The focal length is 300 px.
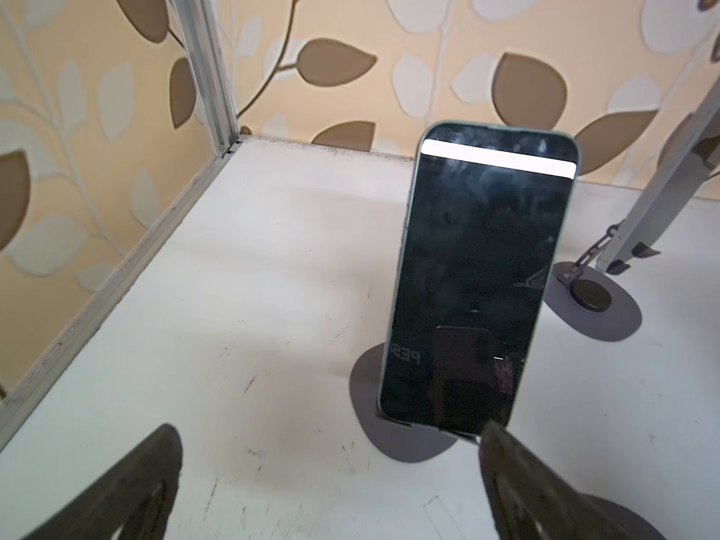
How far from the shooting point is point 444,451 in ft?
0.701

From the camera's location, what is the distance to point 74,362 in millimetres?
220

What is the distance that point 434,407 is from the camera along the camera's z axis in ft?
0.549

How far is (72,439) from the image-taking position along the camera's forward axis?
19.0 cm

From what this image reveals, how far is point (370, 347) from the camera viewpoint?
0.256 m

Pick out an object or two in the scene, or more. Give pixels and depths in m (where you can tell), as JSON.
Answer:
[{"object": "round grey stand", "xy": [406, 434]}, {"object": "phone", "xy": [476, 280], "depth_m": 0.154}]

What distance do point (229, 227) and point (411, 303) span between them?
25.3cm

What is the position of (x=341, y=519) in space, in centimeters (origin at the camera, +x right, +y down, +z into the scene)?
(-1.2, 14.2, 18.4)

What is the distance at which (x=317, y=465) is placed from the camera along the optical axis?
0.653 feet

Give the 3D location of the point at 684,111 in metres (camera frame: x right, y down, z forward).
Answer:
(0.385, -0.177, 0.398)

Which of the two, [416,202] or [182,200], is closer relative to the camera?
[416,202]

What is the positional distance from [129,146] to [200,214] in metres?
0.107

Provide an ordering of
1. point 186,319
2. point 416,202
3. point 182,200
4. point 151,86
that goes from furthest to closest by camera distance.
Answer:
point 182,200
point 151,86
point 186,319
point 416,202

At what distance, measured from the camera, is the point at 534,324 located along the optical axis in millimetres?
159

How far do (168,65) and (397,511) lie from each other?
49.9 centimetres

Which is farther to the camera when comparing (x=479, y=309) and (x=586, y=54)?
(x=586, y=54)

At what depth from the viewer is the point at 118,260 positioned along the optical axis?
13.06 inches

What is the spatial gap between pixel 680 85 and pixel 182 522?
61.6cm
